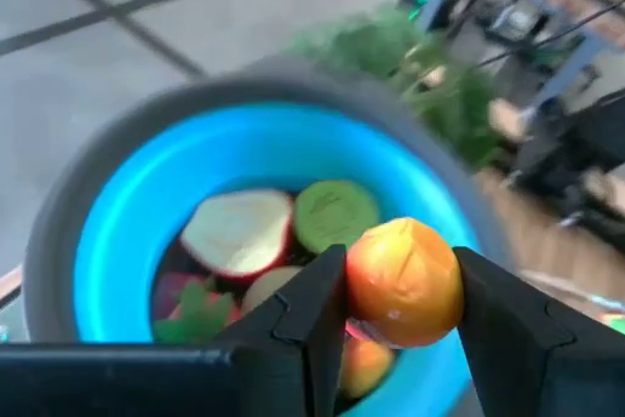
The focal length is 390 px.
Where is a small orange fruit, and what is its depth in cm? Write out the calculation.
Location: (405, 281)
Opposite edges: (402, 218), (406, 346)
Apparent size = √((406 − 402)² + (346 − 218)²) = 128 px
Actual size ≈ 3.0 cm
Distance = focal length × actual size ÷ apparent size = 390 × 3.0 ÷ 128 = 9.1 cm
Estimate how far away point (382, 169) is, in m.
0.239
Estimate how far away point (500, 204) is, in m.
0.571
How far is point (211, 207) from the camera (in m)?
0.217
